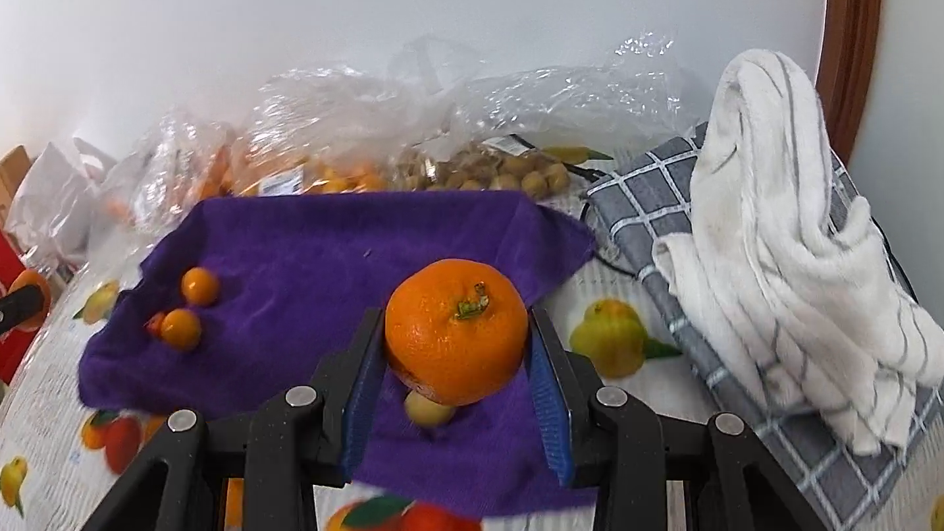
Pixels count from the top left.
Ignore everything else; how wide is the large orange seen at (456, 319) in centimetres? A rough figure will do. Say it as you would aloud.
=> four centimetres
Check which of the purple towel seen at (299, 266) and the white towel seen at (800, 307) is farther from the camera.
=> the purple towel
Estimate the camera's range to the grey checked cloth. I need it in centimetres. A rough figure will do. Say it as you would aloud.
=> twenty-eight centimetres
